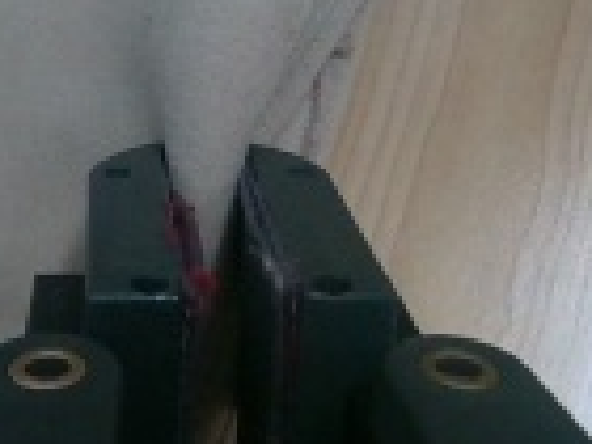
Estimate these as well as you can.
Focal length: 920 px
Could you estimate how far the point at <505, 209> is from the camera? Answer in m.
about 0.183 m
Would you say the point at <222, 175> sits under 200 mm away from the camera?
yes
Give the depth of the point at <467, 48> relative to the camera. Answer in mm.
about 195 mm
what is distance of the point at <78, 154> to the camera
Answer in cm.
about 11.2 cm
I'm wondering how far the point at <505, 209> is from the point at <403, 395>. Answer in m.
about 0.116 m
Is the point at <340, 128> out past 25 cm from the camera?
no
